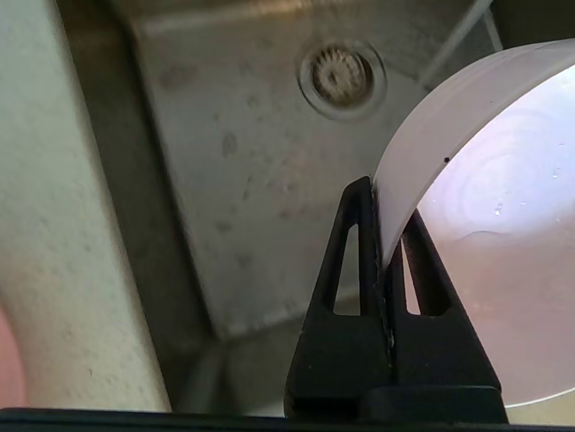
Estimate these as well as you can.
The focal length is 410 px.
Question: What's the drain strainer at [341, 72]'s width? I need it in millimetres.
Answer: 115

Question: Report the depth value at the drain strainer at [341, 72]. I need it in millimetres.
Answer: 523

